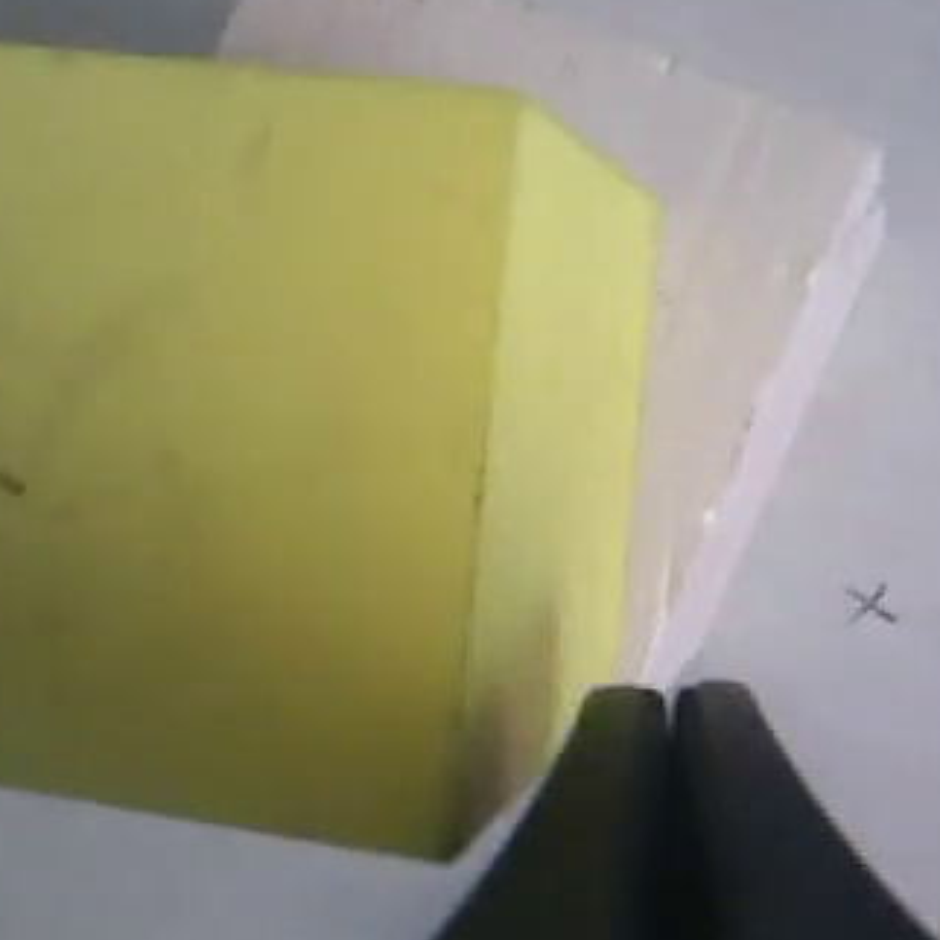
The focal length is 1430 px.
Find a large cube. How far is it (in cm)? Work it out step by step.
Pixel: (220, 383)
Opposite edges: (176, 813), (248, 69)
Size in pixels = √((248 - 176)² + (813 - 69)²) = 747 px
Real size ≈ 5.9 cm
Distance from the camera = focal length × real size / size in pixels = 1430 × 5.9 / 747 = 11.3 cm
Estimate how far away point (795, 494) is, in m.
0.244
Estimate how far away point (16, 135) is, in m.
0.117
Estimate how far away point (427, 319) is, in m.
0.112
